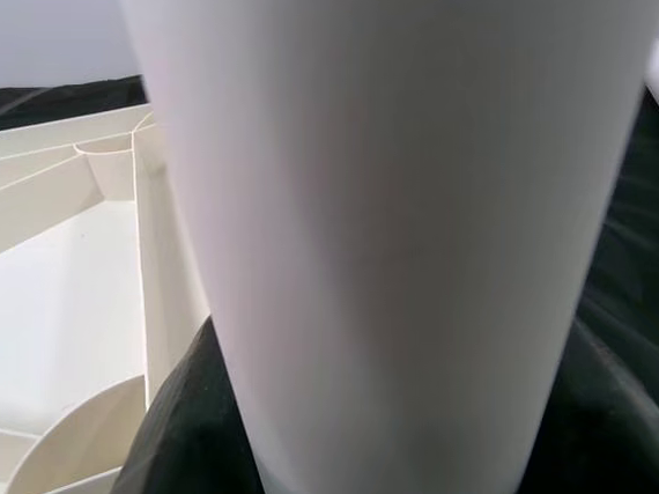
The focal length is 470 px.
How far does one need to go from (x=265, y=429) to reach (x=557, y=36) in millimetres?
57

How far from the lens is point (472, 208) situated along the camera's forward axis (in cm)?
5.1

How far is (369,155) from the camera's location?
0.048m

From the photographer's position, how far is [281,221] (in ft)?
0.175

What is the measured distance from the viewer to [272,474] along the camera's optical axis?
0.212ft

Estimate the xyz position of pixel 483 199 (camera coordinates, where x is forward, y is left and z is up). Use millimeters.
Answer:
(50, -17, 5)

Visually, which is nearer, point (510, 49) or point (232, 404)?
point (510, 49)

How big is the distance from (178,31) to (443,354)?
1.89 inches

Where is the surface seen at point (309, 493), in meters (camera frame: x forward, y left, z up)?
(0.063, 0.003, -0.033)

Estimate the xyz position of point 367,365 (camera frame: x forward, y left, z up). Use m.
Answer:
(0.061, -0.005, -0.015)

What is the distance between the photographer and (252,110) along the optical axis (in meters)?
0.048

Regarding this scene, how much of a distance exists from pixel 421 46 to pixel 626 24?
0.81 inches

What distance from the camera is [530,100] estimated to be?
46 mm

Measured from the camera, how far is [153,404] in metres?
0.064

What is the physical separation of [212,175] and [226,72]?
1.2 cm

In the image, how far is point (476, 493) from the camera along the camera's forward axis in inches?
2.43

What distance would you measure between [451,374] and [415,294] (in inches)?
0.54

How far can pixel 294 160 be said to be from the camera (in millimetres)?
49

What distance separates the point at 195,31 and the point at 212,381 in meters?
0.044
